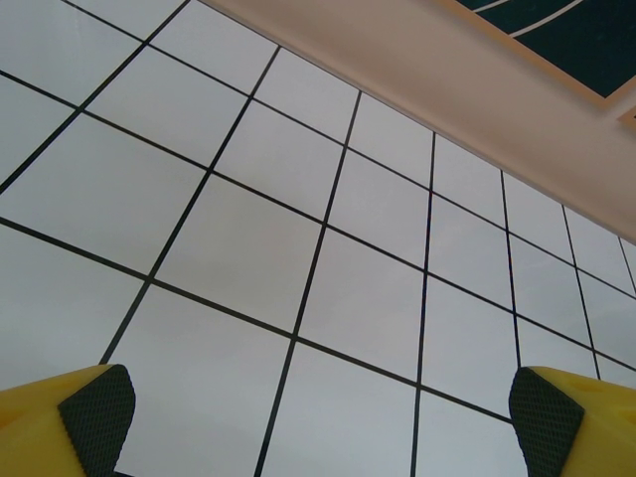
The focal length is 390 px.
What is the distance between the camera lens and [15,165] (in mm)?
244

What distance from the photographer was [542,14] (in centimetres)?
37.6

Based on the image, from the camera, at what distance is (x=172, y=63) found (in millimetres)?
343

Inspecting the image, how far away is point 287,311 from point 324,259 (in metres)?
0.055

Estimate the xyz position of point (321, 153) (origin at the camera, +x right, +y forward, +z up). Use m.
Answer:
(0.005, 0.363, 0.081)

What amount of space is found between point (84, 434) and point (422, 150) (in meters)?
0.415

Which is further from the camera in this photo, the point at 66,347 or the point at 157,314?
the point at 157,314

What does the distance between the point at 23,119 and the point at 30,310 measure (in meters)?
0.137

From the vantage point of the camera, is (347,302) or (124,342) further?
(347,302)

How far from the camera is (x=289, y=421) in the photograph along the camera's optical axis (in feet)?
0.770

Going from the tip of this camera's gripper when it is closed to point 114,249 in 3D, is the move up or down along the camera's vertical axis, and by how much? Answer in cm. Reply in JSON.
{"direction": "up", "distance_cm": 2.9}

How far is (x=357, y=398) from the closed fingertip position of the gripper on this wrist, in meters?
0.182

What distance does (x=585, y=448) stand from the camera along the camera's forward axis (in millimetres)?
69

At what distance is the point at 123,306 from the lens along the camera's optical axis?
0.229m

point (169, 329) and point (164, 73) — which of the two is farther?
point (164, 73)

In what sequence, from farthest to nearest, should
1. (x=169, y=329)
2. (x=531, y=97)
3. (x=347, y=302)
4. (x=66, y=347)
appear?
(x=531, y=97) > (x=347, y=302) > (x=169, y=329) > (x=66, y=347)

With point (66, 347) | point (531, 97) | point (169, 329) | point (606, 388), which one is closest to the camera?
point (606, 388)

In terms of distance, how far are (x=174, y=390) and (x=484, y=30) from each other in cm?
42.9

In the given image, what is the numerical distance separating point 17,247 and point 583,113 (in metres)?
0.543

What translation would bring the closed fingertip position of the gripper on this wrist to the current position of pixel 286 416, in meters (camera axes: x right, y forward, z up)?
(-0.019, 0.142, -0.072)

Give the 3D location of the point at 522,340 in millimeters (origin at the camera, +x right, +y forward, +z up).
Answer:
(185, 351, -89)

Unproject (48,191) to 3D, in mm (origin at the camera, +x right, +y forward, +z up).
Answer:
(-168, 244, 31)

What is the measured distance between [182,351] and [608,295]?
46.3 cm

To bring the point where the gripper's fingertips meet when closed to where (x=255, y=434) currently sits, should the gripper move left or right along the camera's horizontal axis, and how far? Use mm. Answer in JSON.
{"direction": "left", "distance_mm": 36}

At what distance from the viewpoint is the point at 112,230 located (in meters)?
0.249

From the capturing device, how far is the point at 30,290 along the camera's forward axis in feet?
0.700

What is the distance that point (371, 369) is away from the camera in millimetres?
275
